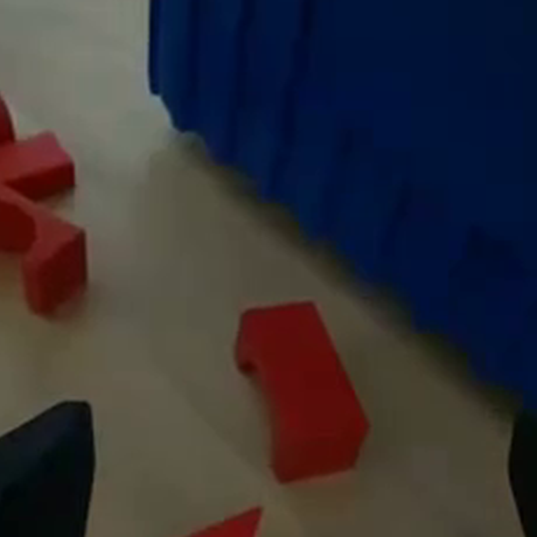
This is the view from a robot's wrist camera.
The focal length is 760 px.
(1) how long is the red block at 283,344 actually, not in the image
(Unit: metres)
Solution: roughly 0.067 m
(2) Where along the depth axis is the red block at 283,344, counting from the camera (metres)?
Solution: roughly 0.288 m
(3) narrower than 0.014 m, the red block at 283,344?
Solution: no
